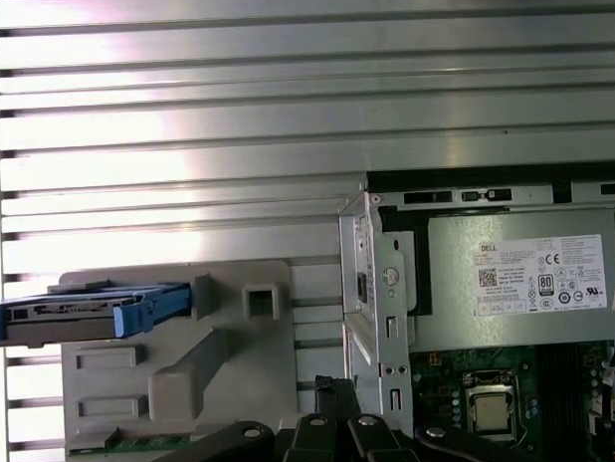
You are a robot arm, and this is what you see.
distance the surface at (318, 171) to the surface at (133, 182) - 180 mm
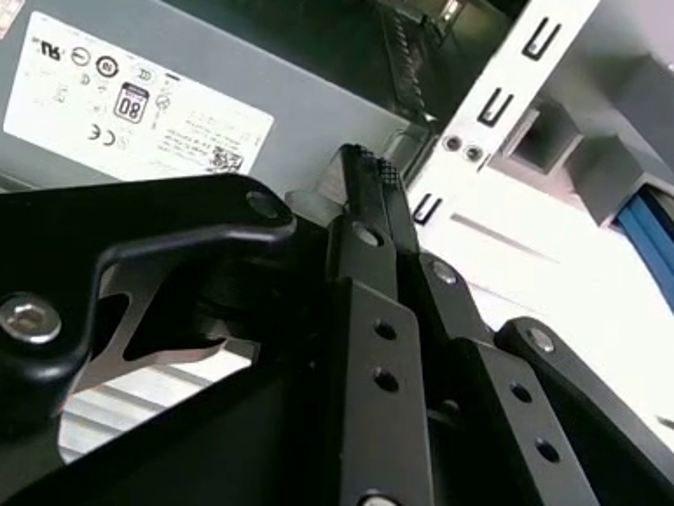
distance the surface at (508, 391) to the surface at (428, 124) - 138 mm
